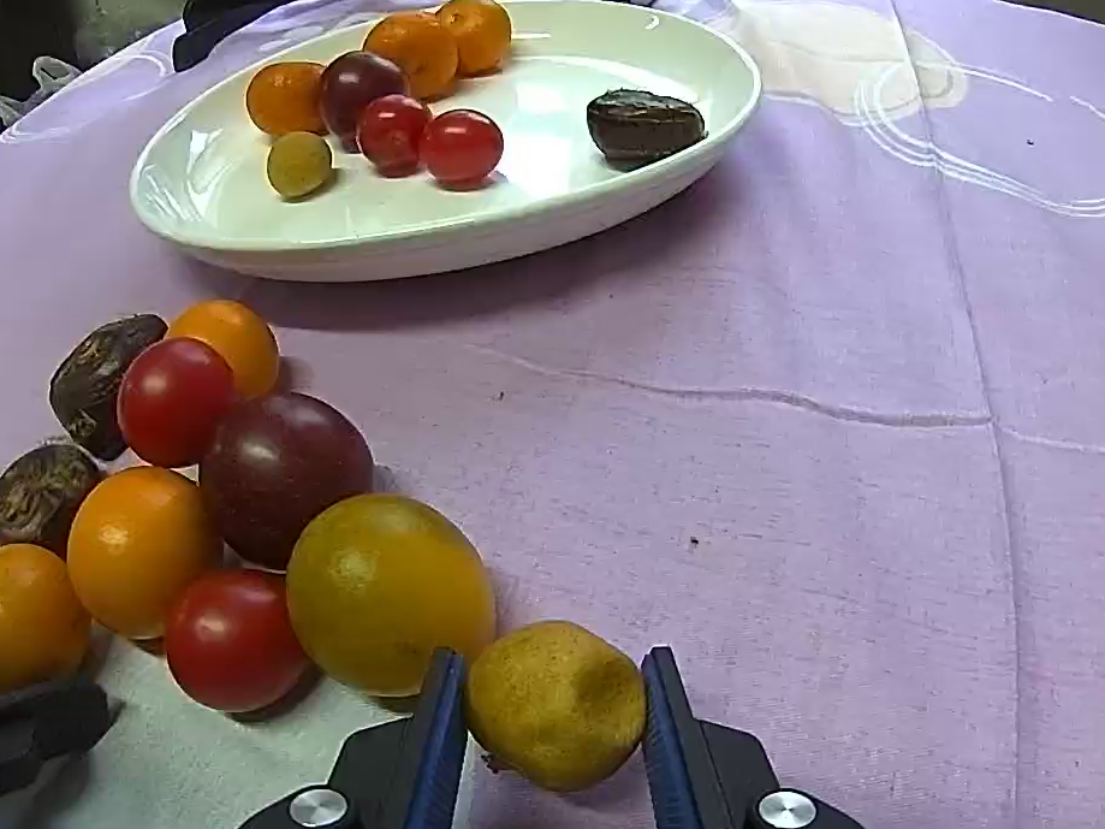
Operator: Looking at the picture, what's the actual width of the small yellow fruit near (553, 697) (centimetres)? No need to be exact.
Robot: The width of the small yellow fruit near (553, 697) is 3 centimetres.
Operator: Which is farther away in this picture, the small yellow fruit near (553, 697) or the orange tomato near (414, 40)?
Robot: Seen from the camera, of the small yellow fruit near (553, 697) and the orange tomato near (414, 40) the further one is the orange tomato.
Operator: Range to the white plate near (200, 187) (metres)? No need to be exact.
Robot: Looking through the camera, the white plate near (200, 187) is about 0.27 metres away.
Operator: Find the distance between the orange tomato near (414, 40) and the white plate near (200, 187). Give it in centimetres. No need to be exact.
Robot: The straight-line distance between the orange tomato near (414, 40) and the white plate near (200, 187) is 11 centimetres.
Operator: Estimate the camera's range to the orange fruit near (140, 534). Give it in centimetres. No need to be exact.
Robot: Seen from the camera, the orange fruit near (140, 534) lies at a depth of 14 centimetres.
